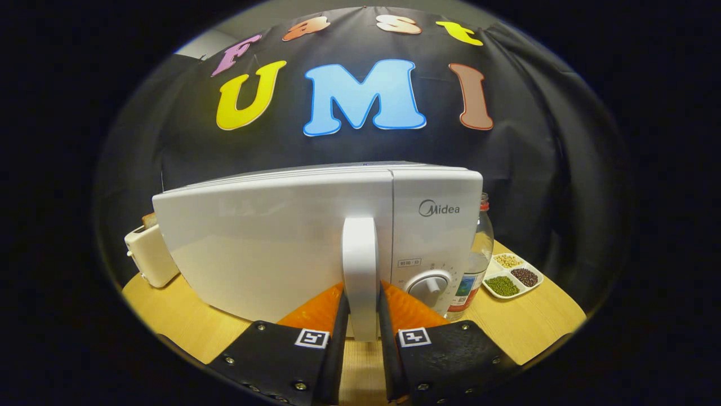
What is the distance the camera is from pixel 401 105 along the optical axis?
0.432 m

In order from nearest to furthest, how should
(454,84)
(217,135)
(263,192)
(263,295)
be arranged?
(263,192) < (263,295) < (454,84) < (217,135)

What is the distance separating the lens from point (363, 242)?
0.338 feet

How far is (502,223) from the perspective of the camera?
500mm

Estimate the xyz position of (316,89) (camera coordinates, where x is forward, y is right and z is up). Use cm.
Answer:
(43.1, -14.9, 42.0)

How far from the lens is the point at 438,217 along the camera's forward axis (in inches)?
4.67

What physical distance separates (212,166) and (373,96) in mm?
621

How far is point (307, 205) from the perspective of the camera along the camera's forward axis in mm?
114

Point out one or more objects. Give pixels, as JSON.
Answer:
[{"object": "wooden table", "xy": [524, 321]}]

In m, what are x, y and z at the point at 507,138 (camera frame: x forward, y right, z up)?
(0.415, 0.455, 0.261)

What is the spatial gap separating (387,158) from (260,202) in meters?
0.426

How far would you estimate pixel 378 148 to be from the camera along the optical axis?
480 millimetres

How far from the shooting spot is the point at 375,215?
117 millimetres

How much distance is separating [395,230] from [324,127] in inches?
18.59

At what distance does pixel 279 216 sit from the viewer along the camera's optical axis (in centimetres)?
11.6

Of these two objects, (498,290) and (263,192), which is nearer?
(263,192)

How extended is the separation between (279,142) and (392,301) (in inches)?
22.04

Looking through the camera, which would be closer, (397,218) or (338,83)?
(397,218)
